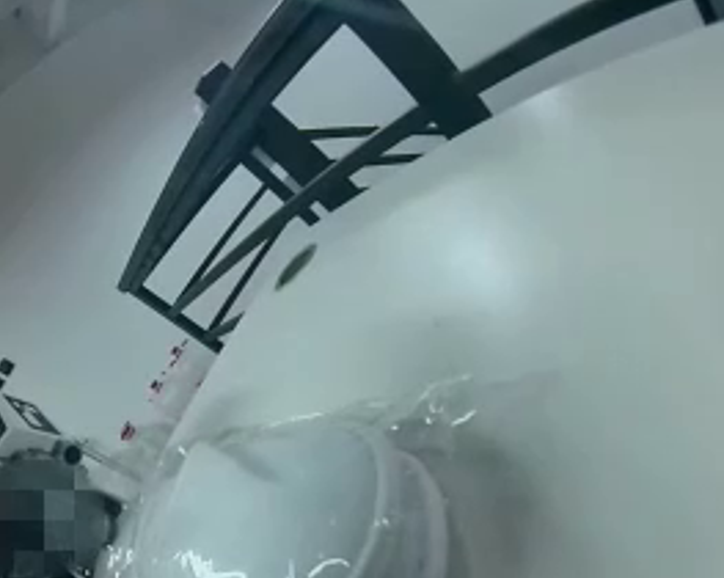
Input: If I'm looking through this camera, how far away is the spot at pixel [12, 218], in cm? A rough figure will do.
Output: Roughly 240 cm.
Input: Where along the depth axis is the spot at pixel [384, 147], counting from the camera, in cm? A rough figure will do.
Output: Roughly 67 cm.
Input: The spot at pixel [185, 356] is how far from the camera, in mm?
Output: Roughly 2758 mm.
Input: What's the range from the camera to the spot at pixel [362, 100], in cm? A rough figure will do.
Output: Roughly 442 cm.
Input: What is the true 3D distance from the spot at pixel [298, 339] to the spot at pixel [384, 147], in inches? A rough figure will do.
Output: Roughly 17 in.
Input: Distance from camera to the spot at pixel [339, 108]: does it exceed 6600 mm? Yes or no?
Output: No.
